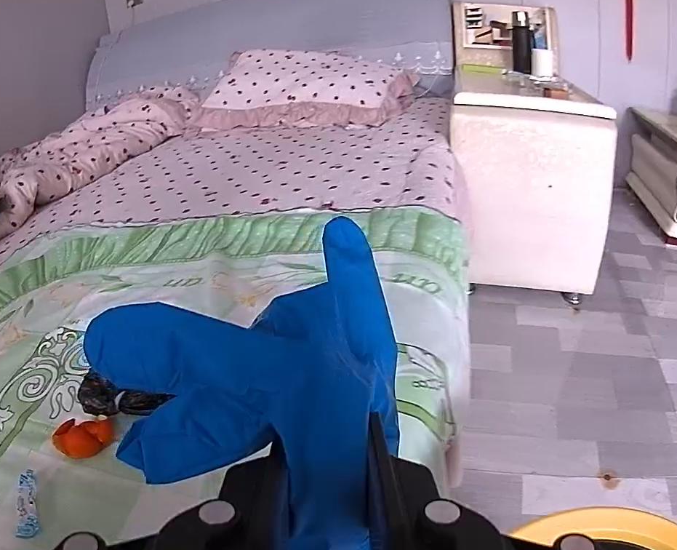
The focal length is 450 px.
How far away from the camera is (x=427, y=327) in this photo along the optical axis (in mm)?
517

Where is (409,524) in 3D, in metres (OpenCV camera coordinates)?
(0.013, 0.045, 0.071)

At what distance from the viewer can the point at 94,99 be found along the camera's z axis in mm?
2169

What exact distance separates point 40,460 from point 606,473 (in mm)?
1009

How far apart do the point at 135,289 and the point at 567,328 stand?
3.694 ft

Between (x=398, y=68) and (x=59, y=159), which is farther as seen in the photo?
(x=398, y=68)

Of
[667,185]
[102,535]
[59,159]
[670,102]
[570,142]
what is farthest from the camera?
[670,102]

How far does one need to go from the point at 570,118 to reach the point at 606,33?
4.151 feet

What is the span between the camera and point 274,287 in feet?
2.026

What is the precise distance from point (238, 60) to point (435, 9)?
885mm

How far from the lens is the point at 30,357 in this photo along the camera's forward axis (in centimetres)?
55.4

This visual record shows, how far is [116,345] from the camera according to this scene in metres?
0.123

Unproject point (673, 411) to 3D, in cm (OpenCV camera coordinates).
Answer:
(85.0, 32.1, 85.6)

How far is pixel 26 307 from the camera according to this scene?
0.684m

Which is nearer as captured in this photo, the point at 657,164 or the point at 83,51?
the point at 657,164

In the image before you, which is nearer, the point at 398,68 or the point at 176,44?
the point at 398,68

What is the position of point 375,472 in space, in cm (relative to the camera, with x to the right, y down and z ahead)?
(0.8, 4.2, 9.0)

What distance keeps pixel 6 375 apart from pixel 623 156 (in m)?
2.611

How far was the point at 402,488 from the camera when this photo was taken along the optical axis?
0.082 metres

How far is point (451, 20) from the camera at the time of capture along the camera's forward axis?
1.681 meters

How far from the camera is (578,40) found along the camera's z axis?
1.760 meters

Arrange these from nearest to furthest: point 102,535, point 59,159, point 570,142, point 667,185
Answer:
point 102,535 → point 570,142 → point 59,159 → point 667,185

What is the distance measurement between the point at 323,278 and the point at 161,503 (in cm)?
36.8
